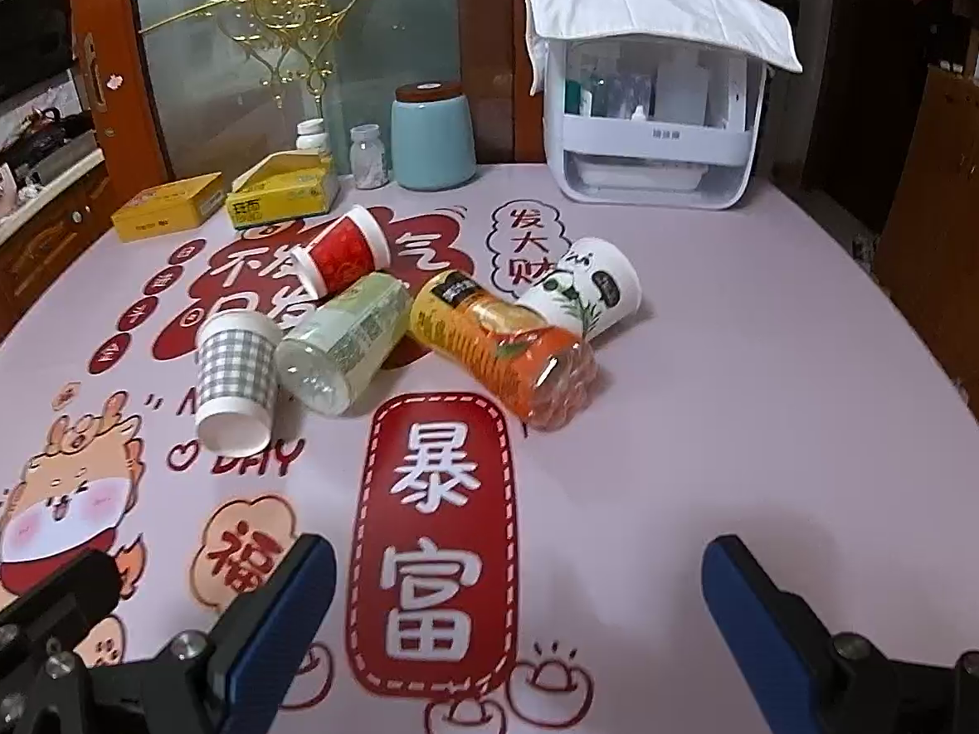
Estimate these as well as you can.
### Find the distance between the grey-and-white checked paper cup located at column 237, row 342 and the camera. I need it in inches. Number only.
12.1

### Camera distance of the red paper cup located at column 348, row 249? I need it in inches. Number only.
16.6

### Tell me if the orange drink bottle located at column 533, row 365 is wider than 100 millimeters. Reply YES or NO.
NO

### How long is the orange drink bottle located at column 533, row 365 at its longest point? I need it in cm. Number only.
14.0

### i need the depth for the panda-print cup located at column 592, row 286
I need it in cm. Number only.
35.7

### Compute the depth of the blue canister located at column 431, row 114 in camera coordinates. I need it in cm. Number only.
54.5

